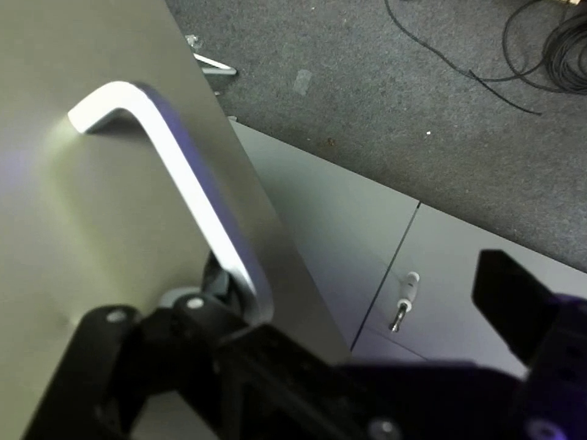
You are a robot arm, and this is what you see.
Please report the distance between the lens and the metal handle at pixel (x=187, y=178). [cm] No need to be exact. ~14cm.
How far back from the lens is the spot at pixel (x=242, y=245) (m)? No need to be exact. ~0.14m.
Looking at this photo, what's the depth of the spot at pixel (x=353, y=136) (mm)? ~1336mm.
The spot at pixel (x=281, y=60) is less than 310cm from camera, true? Yes.
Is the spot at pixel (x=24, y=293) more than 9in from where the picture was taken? No.
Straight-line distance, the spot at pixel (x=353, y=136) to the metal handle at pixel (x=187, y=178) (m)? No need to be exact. ~1.24m.
